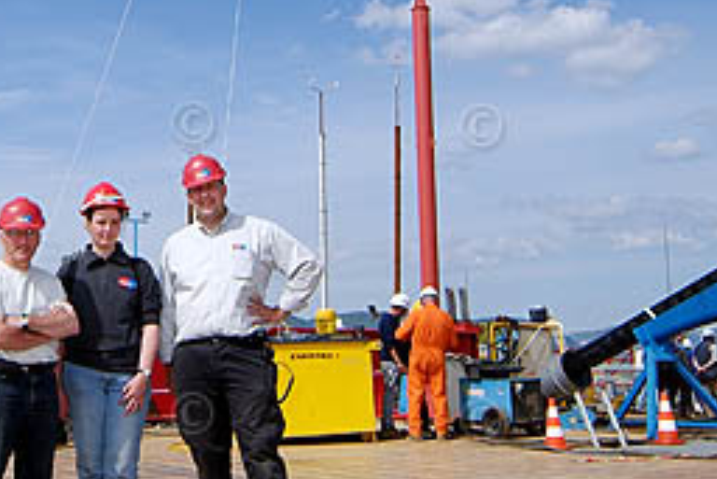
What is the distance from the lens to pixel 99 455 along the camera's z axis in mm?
5249

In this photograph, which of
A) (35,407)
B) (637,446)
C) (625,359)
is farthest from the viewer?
(625,359)

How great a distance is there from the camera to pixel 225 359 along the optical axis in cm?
521

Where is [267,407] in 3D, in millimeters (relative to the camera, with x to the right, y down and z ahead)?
(-417, 749, 5191)

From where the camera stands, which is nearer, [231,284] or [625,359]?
[231,284]

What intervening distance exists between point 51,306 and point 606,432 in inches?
438

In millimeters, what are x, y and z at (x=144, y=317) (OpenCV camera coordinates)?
(-1002, 369, 5290)

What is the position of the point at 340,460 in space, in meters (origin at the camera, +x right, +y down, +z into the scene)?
(-0.21, 2.13, 11.39)

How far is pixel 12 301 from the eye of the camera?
495 cm

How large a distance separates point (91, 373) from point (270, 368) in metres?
0.83

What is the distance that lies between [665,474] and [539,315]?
829 cm

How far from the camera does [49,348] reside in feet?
16.6

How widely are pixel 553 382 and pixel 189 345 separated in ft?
31.9

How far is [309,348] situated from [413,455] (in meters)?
2.38

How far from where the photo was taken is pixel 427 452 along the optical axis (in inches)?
486

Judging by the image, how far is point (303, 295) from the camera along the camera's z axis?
213 inches

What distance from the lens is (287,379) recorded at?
13.7 meters

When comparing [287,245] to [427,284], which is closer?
[287,245]

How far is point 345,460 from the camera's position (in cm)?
1138

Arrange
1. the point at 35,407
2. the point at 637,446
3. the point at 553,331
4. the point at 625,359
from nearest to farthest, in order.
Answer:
the point at 35,407
the point at 637,446
the point at 553,331
the point at 625,359

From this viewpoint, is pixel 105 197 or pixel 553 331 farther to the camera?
pixel 553 331

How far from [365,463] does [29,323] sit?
659 cm

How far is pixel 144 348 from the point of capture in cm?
524
